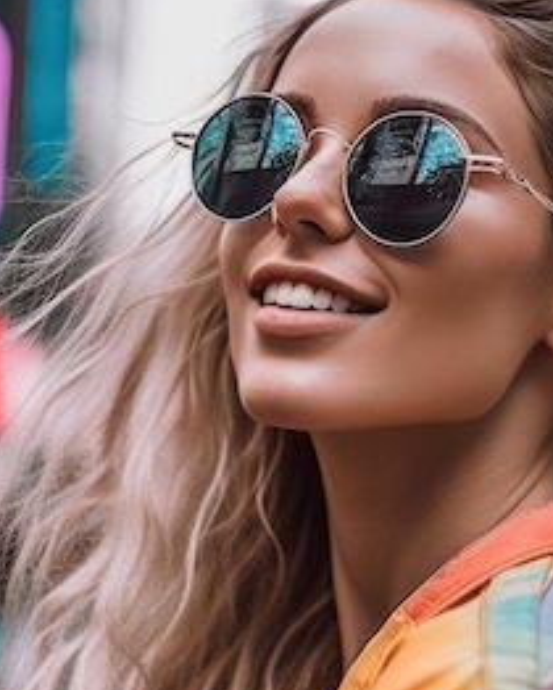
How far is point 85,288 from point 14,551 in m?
0.44

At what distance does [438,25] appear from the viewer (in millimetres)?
1311

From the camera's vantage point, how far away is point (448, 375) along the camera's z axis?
1.24 m

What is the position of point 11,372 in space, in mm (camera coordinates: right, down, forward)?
(-427, 44, 2411)

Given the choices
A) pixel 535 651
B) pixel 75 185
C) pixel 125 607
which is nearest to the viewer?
pixel 535 651

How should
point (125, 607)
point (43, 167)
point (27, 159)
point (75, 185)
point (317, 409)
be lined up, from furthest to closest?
point (27, 159)
point (43, 167)
point (75, 185)
point (125, 607)
point (317, 409)

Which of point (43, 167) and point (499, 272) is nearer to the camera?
point (499, 272)

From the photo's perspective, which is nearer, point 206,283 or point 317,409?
point 317,409

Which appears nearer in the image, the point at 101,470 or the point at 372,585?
the point at 372,585

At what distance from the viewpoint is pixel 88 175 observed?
203 cm

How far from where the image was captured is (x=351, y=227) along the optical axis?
1.27 meters

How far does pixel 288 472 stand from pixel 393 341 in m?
0.43

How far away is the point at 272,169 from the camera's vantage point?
1.34 metres

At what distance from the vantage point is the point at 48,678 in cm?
165

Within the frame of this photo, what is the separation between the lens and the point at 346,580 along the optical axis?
143cm

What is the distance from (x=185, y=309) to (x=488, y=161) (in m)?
0.50

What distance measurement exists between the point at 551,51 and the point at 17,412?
778 millimetres

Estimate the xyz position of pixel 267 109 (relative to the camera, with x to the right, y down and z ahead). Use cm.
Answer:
(-1, -22, 135)

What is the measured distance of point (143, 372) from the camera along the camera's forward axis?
1694mm

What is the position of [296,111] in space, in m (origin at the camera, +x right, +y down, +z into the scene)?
(0.02, -0.21, 1.34)

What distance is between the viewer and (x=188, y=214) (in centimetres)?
164

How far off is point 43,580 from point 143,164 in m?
0.50

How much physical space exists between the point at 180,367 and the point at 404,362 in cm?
47
